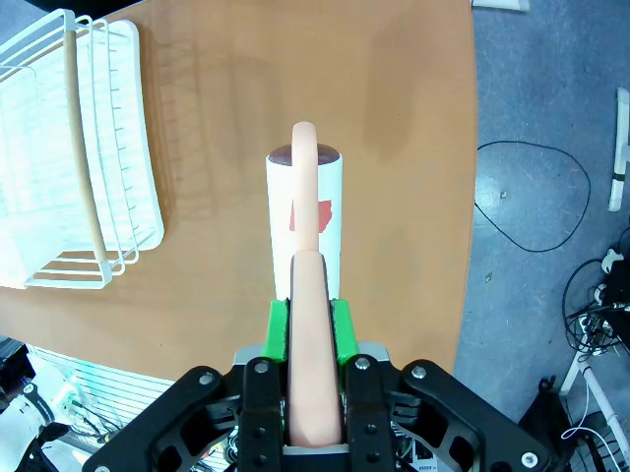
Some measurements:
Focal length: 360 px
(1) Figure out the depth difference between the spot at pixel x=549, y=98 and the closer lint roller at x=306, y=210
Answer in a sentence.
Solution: The distance from the camera to the spot at pixel x=549, y=98 exceeds that to the lint roller at x=306, y=210 by 84.7 centimetres.
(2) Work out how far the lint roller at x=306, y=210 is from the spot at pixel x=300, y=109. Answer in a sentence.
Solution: In the real scene, the lint roller at x=306, y=210 and the spot at pixel x=300, y=109 are separated by 25.1 centimetres, point to point.
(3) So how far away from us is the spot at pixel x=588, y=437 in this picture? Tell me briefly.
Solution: The spot at pixel x=588, y=437 sits 135.3 centimetres from the camera.
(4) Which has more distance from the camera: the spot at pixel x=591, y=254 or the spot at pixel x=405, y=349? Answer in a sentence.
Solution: Looking at the spot at pixel x=405, y=349 and the spot at pixel x=591, y=254, the one further back is the spot at pixel x=591, y=254.
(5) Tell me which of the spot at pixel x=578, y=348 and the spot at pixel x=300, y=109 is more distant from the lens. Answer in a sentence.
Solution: From the camera's viewpoint, the farther of the spot at pixel x=578, y=348 and the spot at pixel x=300, y=109 is the spot at pixel x=578, y=348.
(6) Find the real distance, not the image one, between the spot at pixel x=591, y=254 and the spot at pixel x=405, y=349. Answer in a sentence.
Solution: Measured point to point, the spot at pixel x=591, y=254 and the spot at pixel x=405, y=349 are 128.2 centimetres apart.
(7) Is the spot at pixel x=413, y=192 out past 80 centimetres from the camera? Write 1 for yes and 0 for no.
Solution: 0
